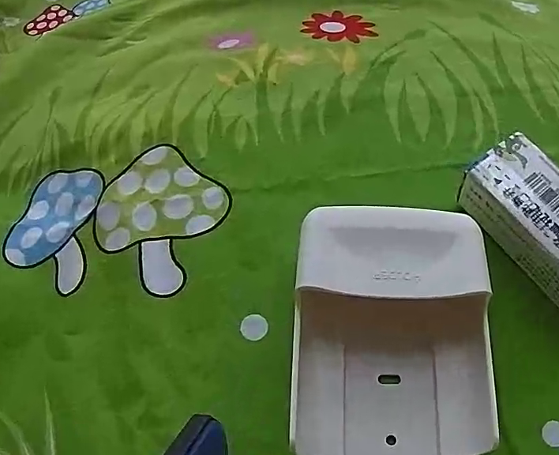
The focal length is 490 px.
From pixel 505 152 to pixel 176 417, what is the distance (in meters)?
0.153

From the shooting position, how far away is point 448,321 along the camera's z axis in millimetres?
149

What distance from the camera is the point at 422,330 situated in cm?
15.2

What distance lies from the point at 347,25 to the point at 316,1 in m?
0.031

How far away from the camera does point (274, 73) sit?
0.236 meters

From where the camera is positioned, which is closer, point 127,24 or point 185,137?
point 185,137

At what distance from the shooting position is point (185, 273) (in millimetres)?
181

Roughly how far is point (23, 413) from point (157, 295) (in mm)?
70

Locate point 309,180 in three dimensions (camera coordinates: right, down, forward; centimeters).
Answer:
(1.2, -1.9, 20.0)

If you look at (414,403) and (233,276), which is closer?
(414,403)

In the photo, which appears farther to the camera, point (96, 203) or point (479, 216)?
point (96, 203)

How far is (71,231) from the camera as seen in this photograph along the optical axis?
0.637 feet

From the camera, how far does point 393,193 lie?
0.633 feet

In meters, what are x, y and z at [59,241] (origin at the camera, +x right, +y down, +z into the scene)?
(-0.094, 0.003, 0.192)

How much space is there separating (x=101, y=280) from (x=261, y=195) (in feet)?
0.237

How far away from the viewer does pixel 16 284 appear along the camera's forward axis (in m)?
0.181

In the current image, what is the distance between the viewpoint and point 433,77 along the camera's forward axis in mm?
229

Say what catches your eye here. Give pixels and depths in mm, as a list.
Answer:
- white plastic holder (392,342): 155 mm
- white barcode box (550,227): 151 mm
